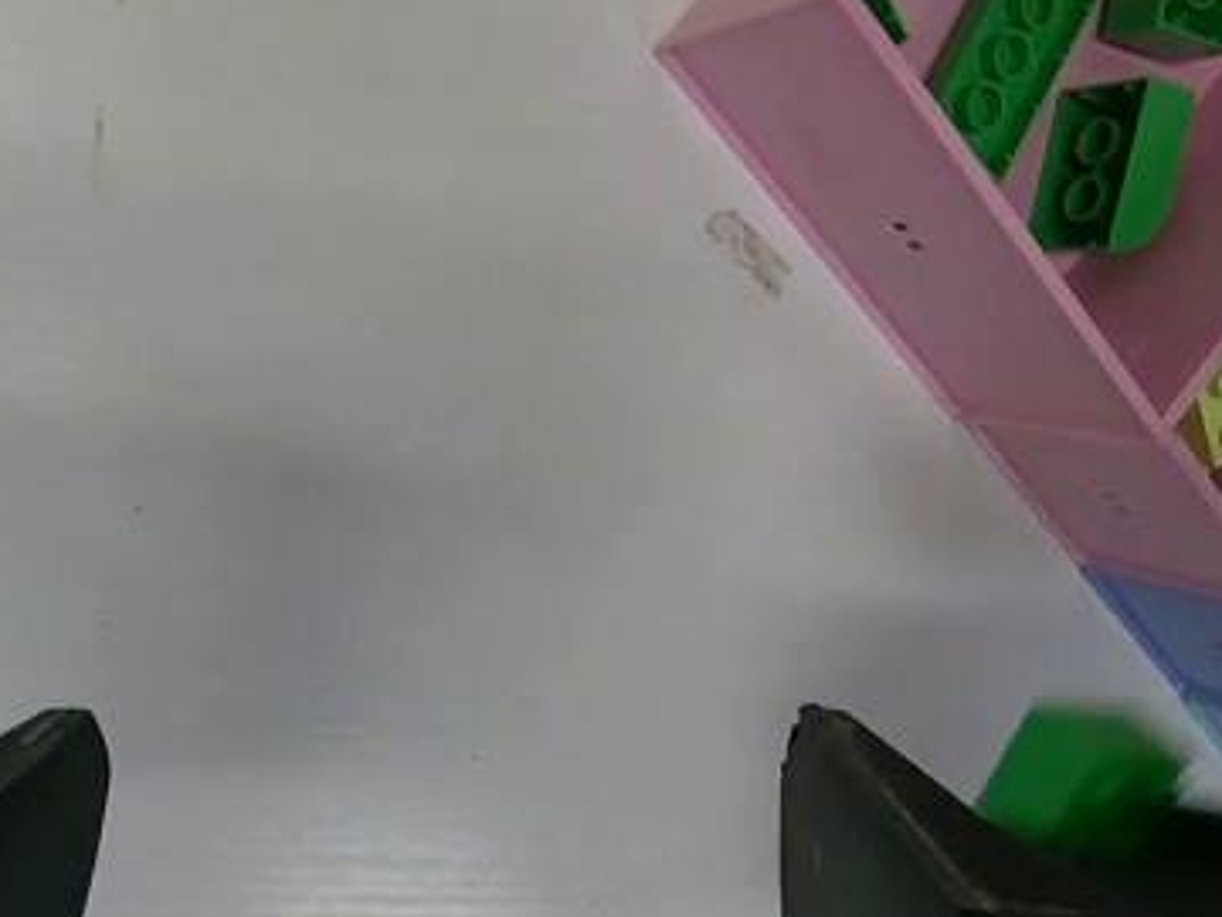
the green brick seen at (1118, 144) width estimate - 37 millimetres.
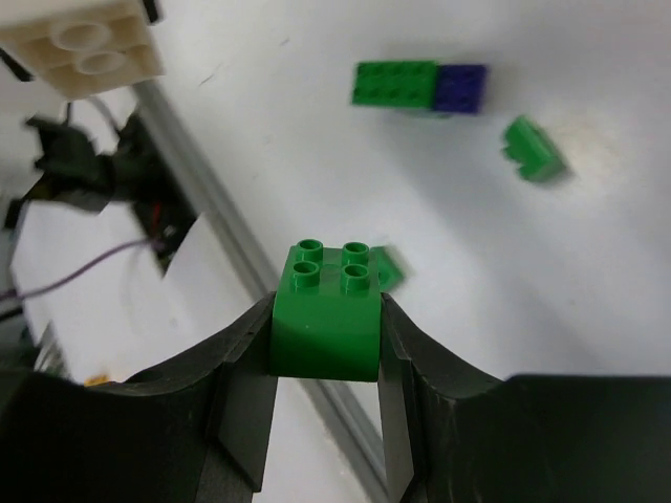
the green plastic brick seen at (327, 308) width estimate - 31 millimetres.
